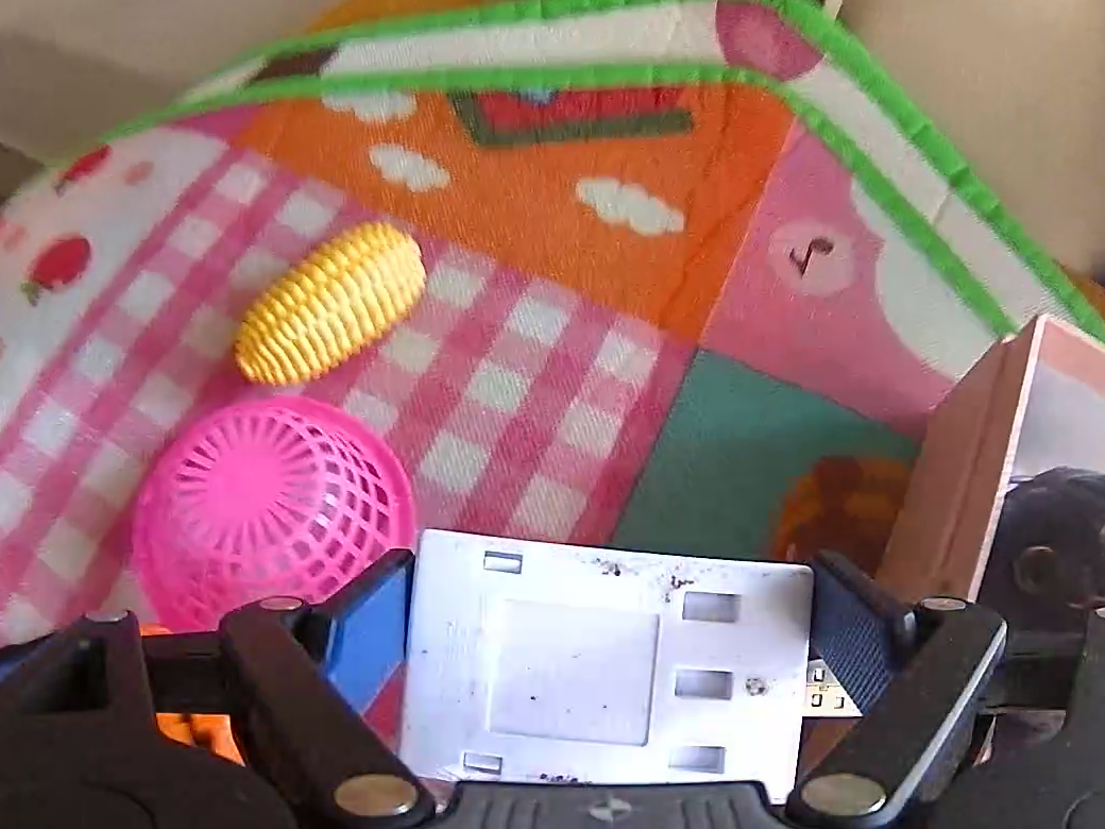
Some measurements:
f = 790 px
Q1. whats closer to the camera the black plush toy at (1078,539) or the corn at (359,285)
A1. The black plush toy is closer.

